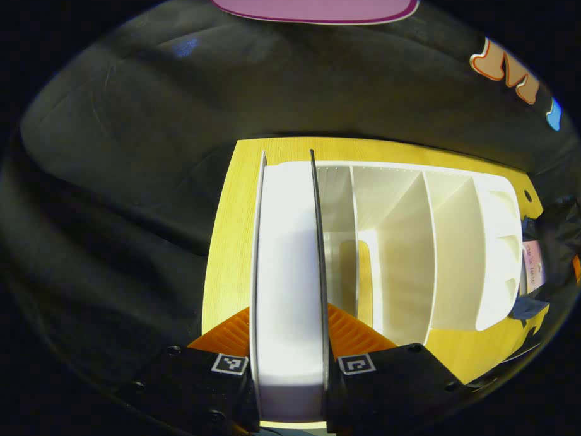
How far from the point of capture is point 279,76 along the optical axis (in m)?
0.238

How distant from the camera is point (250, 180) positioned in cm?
41.3

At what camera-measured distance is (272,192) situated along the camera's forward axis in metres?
0.144

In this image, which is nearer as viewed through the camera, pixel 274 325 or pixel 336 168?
pixel 274 325

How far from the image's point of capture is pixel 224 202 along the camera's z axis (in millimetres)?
390

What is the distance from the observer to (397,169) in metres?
0.193

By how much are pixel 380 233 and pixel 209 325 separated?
0.353 metres

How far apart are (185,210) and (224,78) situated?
38.0cm

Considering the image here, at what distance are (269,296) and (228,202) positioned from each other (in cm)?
31.9

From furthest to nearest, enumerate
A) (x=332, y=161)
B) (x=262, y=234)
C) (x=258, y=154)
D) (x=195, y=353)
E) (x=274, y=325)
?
(x=258, y=154)
(x=332, y=161)
(x=262, y=234)
(x=274, y=325)
(x=195, y=353)

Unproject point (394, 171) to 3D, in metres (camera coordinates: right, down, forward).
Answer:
(0.114, -0.059, 0.196)

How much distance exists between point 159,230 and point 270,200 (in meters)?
0.495

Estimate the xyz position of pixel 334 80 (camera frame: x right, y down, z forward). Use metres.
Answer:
(0.068, -0.246, 0.242)

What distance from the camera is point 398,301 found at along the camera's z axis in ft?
0.787

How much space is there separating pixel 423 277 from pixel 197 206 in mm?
522

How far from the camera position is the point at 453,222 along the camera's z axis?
0.226 m

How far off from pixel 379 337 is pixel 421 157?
0.500 meters

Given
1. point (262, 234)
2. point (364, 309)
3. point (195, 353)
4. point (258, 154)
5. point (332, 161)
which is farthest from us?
point (258, 154)

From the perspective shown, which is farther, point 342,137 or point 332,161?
point 342,137

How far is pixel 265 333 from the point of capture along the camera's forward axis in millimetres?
90

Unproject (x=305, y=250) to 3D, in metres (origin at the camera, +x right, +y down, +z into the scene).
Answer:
(0.009, 0.022, 0.118)

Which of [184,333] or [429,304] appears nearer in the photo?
[429,304]

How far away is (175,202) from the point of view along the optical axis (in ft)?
1.471
